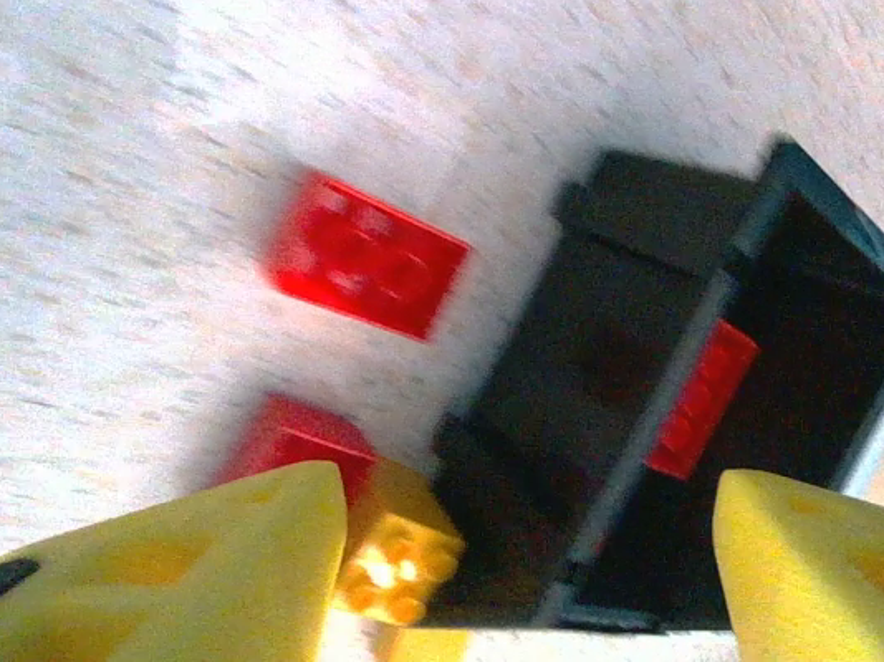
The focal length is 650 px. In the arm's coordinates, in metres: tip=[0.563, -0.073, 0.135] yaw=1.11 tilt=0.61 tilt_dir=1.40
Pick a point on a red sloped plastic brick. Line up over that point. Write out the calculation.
Red sloped plastic brick: pixel (348, 255)
Going straight down, the gripper lands at: (328, 302)
Gap right in the picture ~ 0.006 m
Gap up in the picture ~ 0.012 m
Picture right, in the arm's axes = (cos(yaw), sin(yaw)) = (cos(1.11), sin(1.11)) = (0.445, 0.896)
Picture up, in the arm's axes = (-sin(yaw), cos(yaw)) = (-0.896, 0.445)
Move = gap right * picture right + gap up * picture up = 0.006 * (0.445, 0.896) + 0.012 * (-0.896, 0.445) = (-0.008, 0.011) m
New position = tip + move = (0.563, -0.073) + (-0.008, 0.011) = (0.555, -0.062) m
Distance to move = sqrt((-0.008)**2 + 0.011**2) = 0.014 m
Lined up before moving (within 0.02 m)? 0.014 < 0.02, so yes
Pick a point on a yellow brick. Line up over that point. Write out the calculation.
Yellow brick: pixel (404, 546)
Going straight down, the gripper lands at: (328, 302)
Gap right in the picture ~ 0.010 m
Gap up in the picture ~ -0.071 m
Picture right, in the arm's axes = (cos(yaw), sin(yaw)) = (cos(1.11), sin(1.11)) = (0.445, 0.896)
Picture up, in the arm's axes = (-sin(yaw), cos(yaw)) = (-0.896, 0.445)
Move = gap right * picture right + gap up * picture up = 0.010 * (0.445, 0.896) + (-0.071) * (-0.896, 0.445) = (0.068, -0.023) m
New position = tip + move = (0.563, -0.073) + (0.068, -0.023) = (0.631, -0.096) m
Distance to move = sqrt(0.068**2 + (-0.023)**2) = 0.072 m
Lined up before moving (within 0.02 m)? 0.072 >= 0.02, so no
